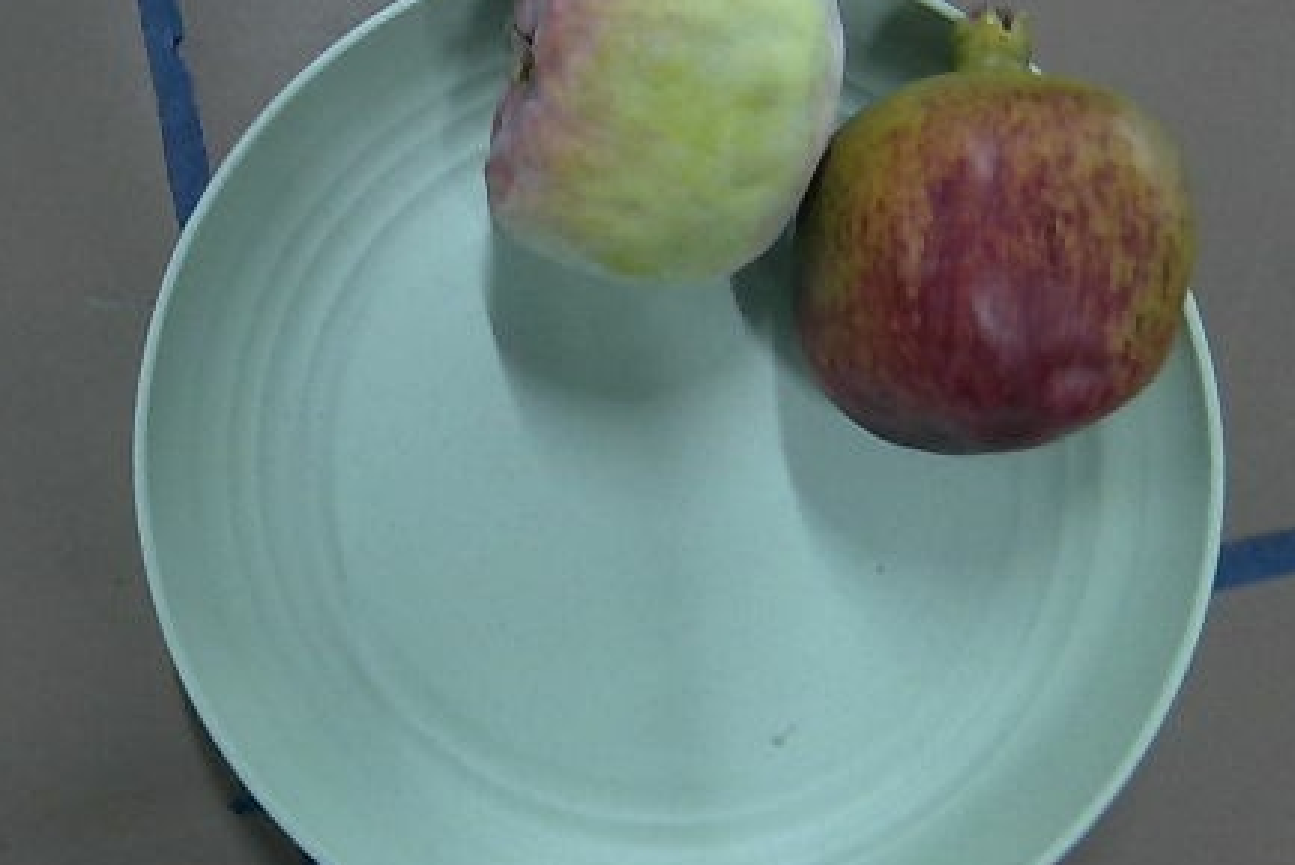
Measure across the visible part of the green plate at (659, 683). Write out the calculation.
Physical size ≈ 22.2 cm
Edge pixels: (166, 280), (1120, 786)
Apparent size = sqrt((1120 - 166)^2 + (786 - 280)^2) = 1080 px
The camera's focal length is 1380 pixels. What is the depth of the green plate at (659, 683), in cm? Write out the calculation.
Distance from the camera = focal length * physical size / apparent size = 1380 * 22.2 / 1080 = 28.4 cm
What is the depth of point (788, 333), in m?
0.316
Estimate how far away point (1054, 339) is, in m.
0.249
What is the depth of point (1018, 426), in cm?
26.1
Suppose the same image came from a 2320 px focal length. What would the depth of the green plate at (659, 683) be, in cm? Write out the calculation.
Distance from the camera = focal length * physical size / apparent size = 2320 * 22.2 / 1080 = 47.7 cm
